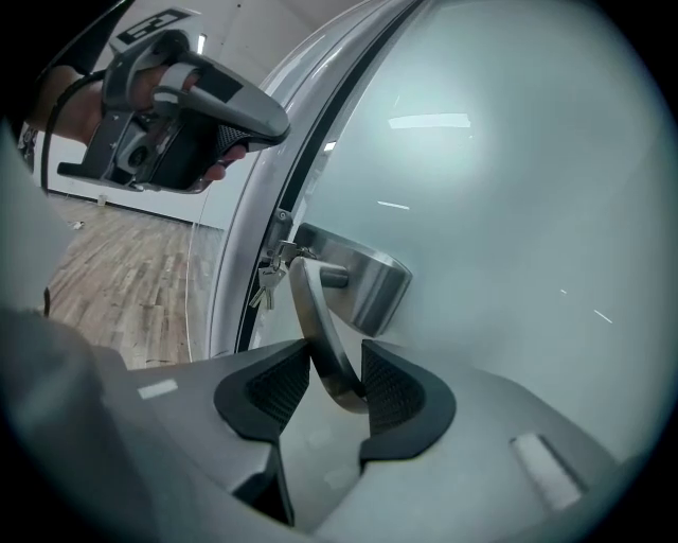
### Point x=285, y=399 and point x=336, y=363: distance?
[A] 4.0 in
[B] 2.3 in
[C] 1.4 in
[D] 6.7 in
C

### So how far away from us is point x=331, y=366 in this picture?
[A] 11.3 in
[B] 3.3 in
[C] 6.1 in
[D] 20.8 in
B

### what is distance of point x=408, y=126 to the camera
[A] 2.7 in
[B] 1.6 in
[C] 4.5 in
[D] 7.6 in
C

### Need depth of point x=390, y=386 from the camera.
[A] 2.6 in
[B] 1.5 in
A

